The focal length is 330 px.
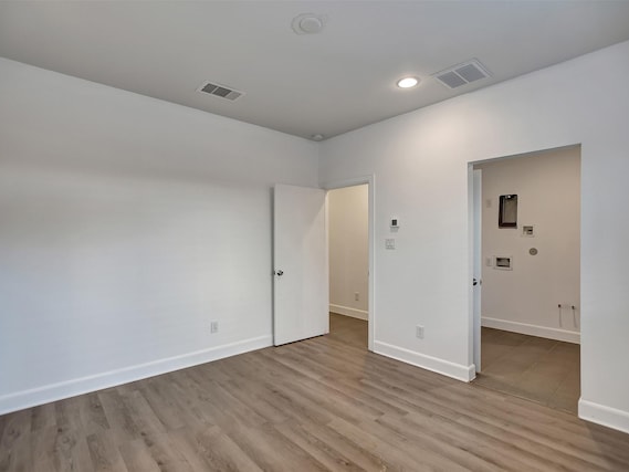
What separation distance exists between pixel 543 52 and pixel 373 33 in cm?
132

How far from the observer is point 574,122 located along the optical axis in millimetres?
2577

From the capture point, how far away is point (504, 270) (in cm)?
484

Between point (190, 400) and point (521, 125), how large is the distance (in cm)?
360

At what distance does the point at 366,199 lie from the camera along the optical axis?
5.58m

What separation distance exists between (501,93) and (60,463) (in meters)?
4.22

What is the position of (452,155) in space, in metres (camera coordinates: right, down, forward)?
(1.34, -0.79, 3.28)

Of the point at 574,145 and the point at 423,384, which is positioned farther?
the point at 423,384

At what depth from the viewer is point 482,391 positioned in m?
2.94

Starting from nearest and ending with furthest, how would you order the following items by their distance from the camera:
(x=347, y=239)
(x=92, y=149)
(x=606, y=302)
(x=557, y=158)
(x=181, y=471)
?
(x=181, y=471) → (x=606, y=302) → (x=92, y=149) → (x=557, y=158) → (x=347, y=239)

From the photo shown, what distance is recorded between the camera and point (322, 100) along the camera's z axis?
3.31 meters

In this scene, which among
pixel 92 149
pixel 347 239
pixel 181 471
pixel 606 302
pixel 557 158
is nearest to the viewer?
pixel 181 471

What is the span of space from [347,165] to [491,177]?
7.26ft

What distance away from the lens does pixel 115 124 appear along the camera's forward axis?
10.0 feet

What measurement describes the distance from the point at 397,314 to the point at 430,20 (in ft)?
9.07

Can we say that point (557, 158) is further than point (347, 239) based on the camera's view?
No

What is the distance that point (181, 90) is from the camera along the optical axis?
3.09 meters

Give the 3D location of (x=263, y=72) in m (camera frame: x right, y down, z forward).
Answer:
(-0.42, -1.36, 2.77)

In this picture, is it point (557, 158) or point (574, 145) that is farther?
point (557, 158)

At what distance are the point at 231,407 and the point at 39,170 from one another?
97.2 inches

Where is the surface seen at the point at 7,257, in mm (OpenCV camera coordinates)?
(-2365, 162, 2538)

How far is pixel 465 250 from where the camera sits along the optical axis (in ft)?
10.4

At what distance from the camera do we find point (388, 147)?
383 centimetres
